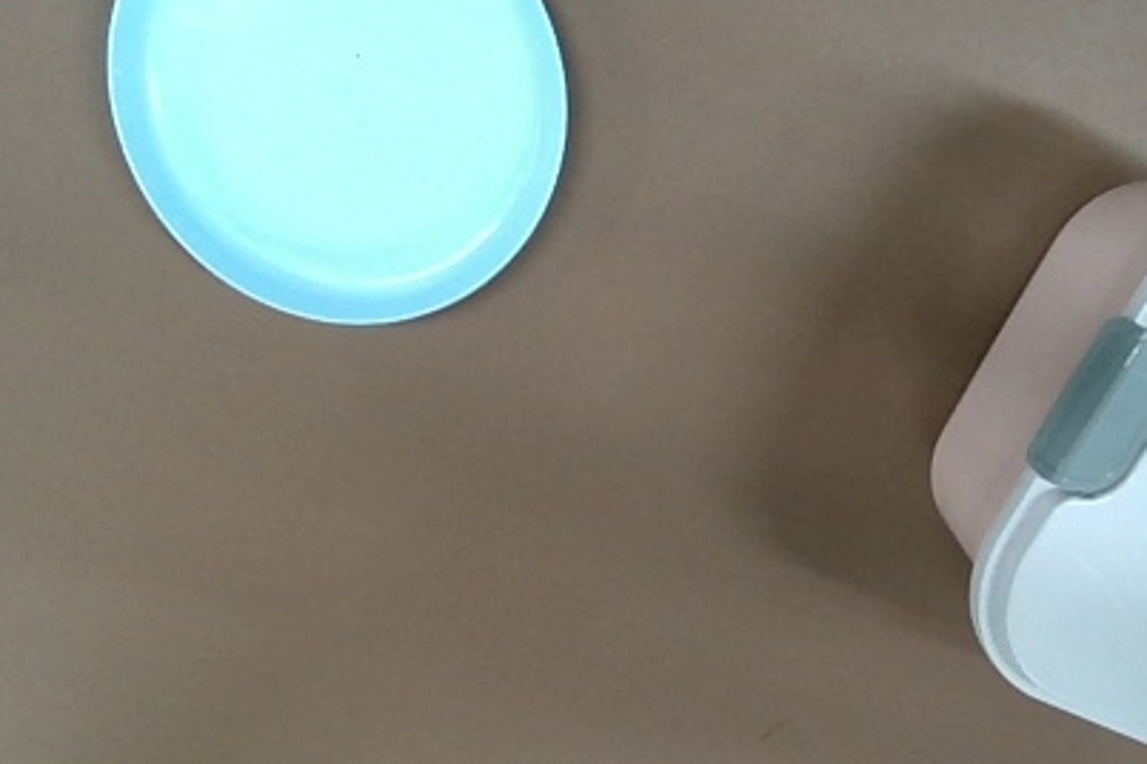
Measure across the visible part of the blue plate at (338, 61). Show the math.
Actual size: about 18.4 cm
Edge pixels: (109, 88), (563, 88)
Size in the image = 563 - 109 = 454 px
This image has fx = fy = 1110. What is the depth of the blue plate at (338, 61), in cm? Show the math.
Depth = focal length * actual size / size in the image = 1110 * 18.4 / 454 = 45.0 cm
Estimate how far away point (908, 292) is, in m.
0.54
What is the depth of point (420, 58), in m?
0.46
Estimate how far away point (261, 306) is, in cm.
50.4
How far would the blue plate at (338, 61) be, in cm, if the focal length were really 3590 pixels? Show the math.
Depth = focal length * actual size / size in the image = 3590 * 18.4 / 454 = 145.5 cm
